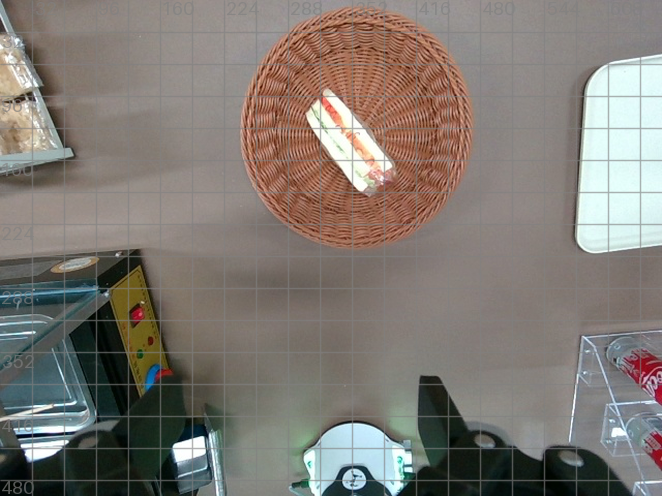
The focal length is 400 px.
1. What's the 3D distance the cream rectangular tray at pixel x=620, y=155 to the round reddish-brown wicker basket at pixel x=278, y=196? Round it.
48 cm or so.
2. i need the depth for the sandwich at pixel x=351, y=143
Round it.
Somewhere near 47 cm.
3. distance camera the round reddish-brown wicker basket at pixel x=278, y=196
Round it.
Maybe 55 cm.
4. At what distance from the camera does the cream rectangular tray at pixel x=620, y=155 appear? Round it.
The depth is 56 cm.
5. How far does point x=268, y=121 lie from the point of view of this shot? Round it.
Its depth is about 53 cm.
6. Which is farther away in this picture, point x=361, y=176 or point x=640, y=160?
I think point x=640, y=160.
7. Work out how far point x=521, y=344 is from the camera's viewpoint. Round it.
Somewhere near 67 cm.
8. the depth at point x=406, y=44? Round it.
Its depth is about 48 cm.
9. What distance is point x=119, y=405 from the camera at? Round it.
It's about 56 cm away.
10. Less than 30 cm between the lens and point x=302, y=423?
nope
